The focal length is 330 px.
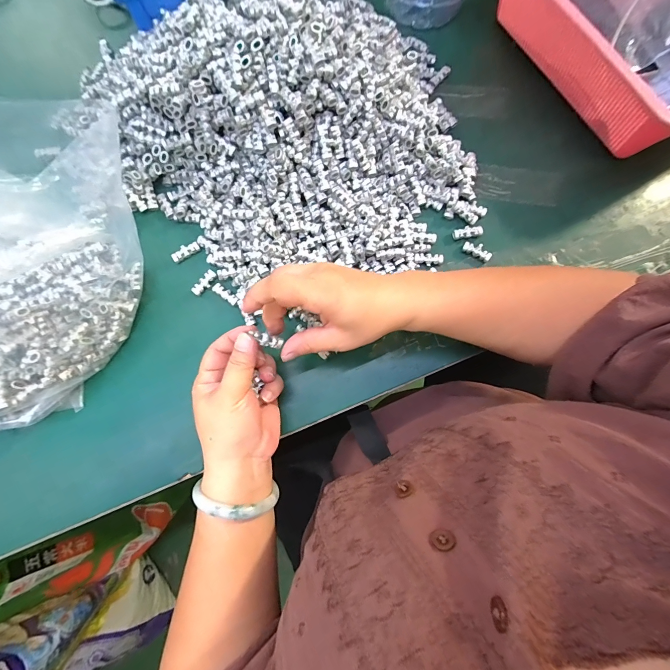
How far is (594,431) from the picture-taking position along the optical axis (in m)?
0.196

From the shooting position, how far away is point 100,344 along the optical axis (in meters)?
0.315

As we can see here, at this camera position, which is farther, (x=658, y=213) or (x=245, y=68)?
(x=658, y=213)

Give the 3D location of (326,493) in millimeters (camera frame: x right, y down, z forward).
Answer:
(-7, 125, 261)

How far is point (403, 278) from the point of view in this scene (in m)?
0.279

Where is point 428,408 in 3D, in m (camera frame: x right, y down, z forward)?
(0.109, 0.085, 0.384)

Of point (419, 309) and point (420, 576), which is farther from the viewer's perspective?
point (419, 309)

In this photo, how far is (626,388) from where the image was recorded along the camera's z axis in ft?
0.748

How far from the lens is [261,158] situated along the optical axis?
33.8 cm

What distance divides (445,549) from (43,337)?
363 millimetres

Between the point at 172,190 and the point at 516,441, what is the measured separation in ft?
1.345

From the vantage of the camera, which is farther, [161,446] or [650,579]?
[161,446]

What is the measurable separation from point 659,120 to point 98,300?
1.790 feet

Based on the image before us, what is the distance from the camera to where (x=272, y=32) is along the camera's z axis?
12.33 inches

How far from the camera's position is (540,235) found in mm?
362

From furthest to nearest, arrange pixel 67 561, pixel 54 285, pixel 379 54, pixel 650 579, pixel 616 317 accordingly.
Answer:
1. pixel 67 561
2. pixel 379 54
3. pixel 54 285
4. pixel 616 317
5. pixel 650 579

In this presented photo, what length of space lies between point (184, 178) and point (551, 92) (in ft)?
1.453

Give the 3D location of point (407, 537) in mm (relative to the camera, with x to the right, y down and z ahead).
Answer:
(42, 118, 192)

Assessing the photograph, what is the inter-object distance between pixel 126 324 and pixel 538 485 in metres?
0.367

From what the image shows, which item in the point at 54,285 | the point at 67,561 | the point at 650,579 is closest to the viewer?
the point at 650,579

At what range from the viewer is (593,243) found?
1.174 ft

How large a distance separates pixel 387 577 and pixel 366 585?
0.012m

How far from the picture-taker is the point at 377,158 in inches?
14.06
